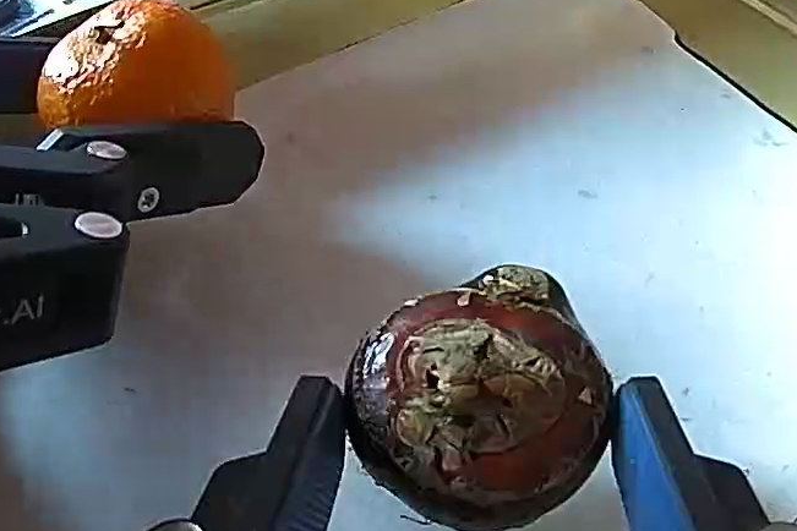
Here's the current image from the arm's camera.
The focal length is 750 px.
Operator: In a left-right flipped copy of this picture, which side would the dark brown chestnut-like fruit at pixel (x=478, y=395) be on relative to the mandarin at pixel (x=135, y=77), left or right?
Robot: left
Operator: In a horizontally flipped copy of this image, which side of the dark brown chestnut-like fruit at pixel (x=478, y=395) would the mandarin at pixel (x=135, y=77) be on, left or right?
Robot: right
